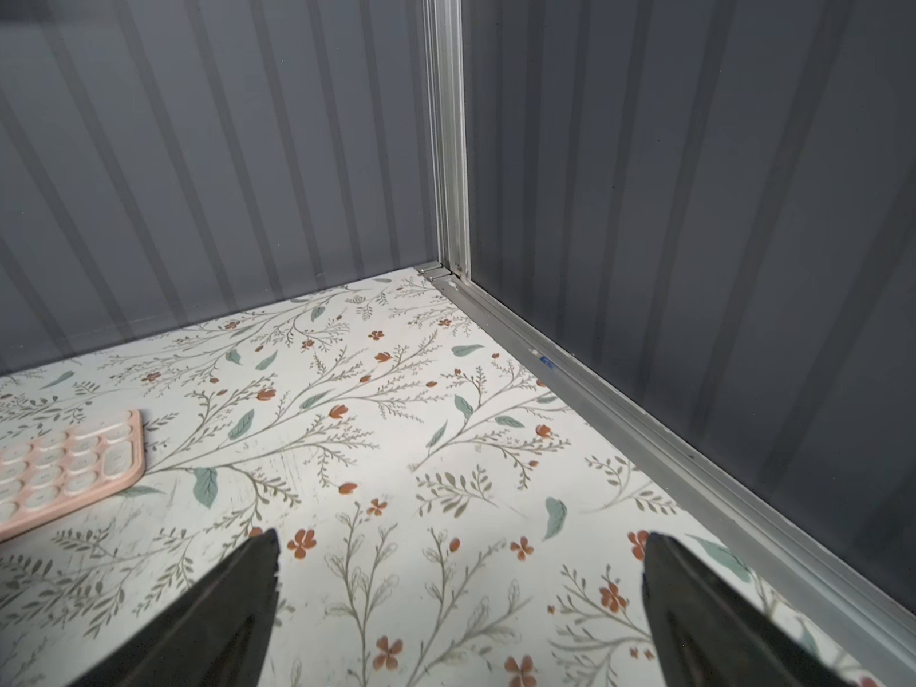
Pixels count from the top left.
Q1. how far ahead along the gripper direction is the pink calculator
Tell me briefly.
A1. Still 12.3 cm.

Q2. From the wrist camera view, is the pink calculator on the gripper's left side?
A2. yes

